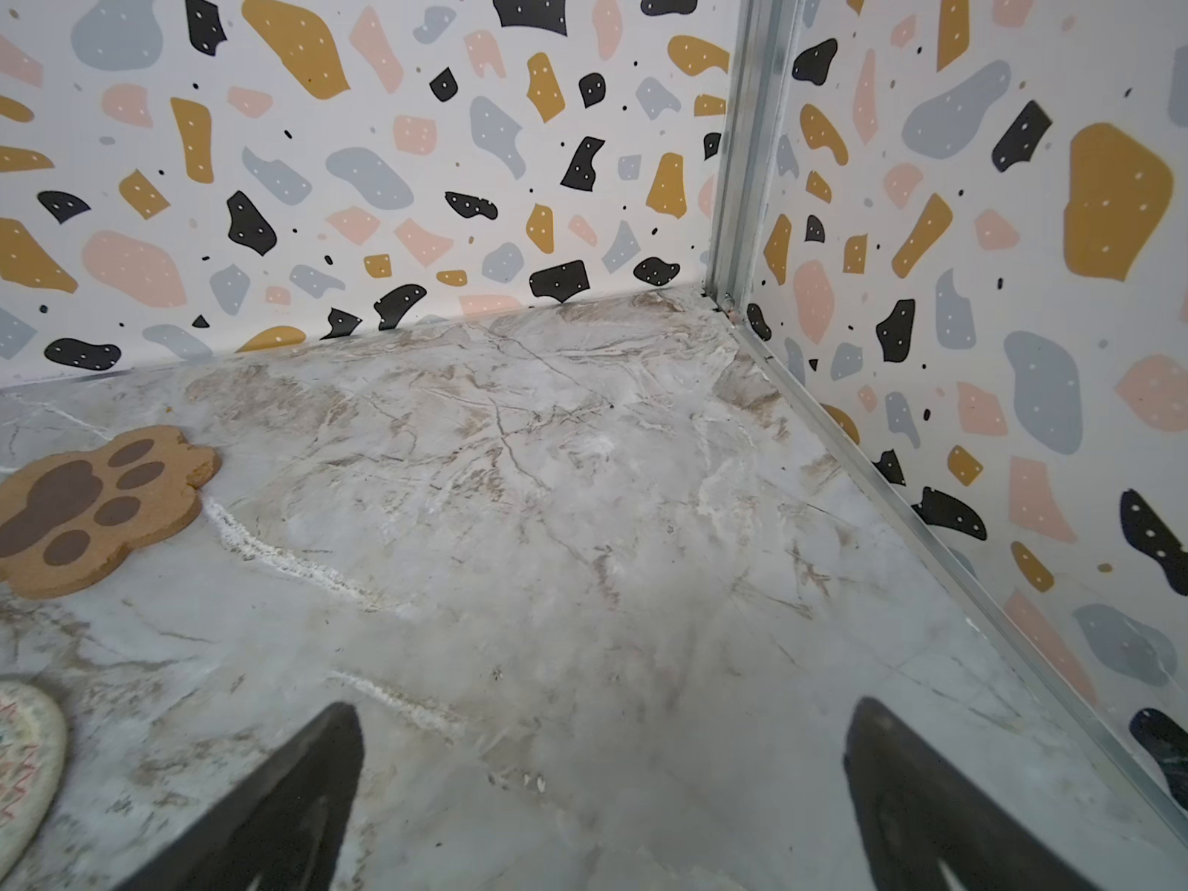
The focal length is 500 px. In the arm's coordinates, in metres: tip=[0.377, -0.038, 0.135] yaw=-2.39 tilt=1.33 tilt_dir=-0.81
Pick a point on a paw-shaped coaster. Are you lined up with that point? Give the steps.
Paw-shaped coaster: at (77, 508)
Spot straight below the gripper: (603, 881)
Gap right in the image ~ -0.299 m
Gap up in the image ~ 0.156 m
Image right, in the arm's axes = (cos(yaw), sin(yaw)) = (cos(-2.39), sin(-2.39)) = (-0.731, -0.683)
Image up, in the arm's axes = (-sin(yaw), cos(yaw)) = (0.683, -0.731)
Move = gap right * image right + gap up * image up = -0.299 * (-0.731, -0.683) + 0.156 * (0.683, -0.731) = (0.325, 0.090) m
New position = tip + move = (0.377, -0.038) + (0.325, 0.090) = (0.702, 0.052) m
Length of the move = sqrt(0.325**2 + 0.090**2) = 0.337 m
Lined up (within 0.02 m)? 0.337 >= 0.02, so no
